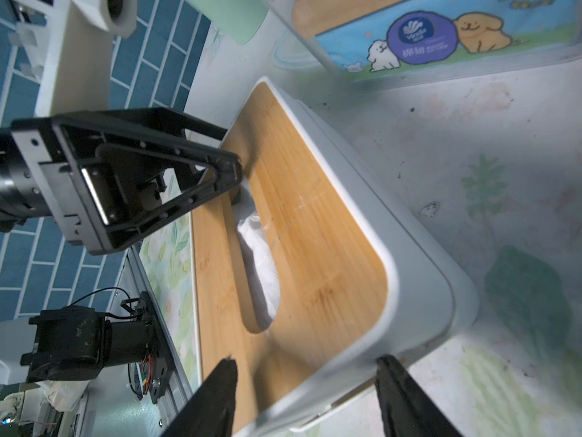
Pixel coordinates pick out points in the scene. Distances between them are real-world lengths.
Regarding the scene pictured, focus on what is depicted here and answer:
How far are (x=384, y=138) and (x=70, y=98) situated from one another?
0.206 meters

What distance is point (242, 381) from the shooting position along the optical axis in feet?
0.360

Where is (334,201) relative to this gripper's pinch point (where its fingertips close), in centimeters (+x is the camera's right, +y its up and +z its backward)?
(1.3, 6.0, -0.6)

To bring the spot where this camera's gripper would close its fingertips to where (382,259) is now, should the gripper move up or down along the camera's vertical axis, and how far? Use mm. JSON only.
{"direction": "up", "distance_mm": 42}

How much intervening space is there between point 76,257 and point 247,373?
69.7 centimetres

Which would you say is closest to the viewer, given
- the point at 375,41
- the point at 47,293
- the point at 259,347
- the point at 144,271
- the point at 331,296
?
the point at 331,296

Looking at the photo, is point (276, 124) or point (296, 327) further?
point (276, 124)

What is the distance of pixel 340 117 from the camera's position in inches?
9.39

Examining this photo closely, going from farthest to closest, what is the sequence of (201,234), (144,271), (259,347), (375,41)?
(144,271)
(201,234)
(375,41)
(259,347)

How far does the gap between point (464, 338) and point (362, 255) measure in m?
0.107

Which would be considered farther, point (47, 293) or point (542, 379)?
point (47, 293)

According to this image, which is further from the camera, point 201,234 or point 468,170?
point 201,234

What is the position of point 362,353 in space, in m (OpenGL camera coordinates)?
(0.023, -0.040, -0.075)

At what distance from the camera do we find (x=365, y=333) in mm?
74

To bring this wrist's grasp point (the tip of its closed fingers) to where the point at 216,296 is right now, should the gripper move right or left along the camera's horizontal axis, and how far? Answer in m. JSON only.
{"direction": "left", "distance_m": 0.049}

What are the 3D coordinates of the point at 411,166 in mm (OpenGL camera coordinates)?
(90, 35, -179)

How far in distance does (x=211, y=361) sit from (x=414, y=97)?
21.9 centimetres

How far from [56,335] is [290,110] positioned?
1.388ft

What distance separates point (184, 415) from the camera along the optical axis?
6.6 cm

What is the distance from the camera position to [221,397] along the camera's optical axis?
7.7 centimetres

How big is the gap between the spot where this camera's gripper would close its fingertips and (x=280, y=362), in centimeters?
0.9

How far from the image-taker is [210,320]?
14.9 centimetres

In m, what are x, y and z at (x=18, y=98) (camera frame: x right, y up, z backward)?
(-0.489, 0.201, -0.468)

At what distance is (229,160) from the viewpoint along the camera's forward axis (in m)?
0.155

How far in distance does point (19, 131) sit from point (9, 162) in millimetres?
34

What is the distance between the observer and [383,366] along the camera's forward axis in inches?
3.29

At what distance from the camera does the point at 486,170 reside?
0.146 metres
